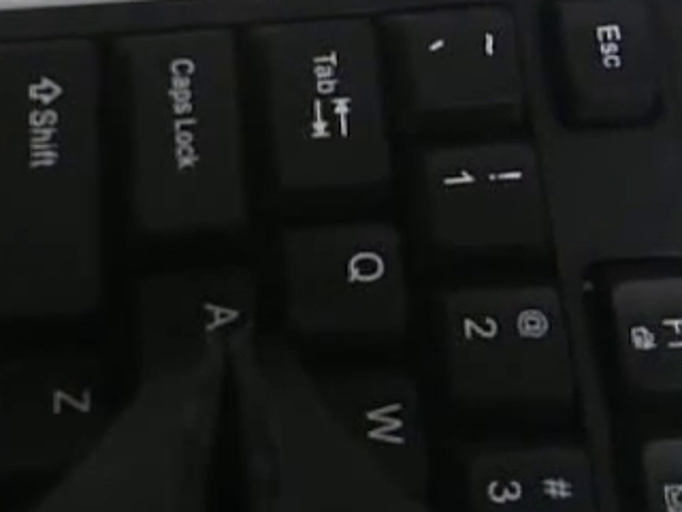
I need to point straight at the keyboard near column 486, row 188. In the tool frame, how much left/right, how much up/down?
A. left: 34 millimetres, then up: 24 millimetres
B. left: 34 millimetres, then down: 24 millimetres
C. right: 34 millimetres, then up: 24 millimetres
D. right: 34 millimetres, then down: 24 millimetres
C

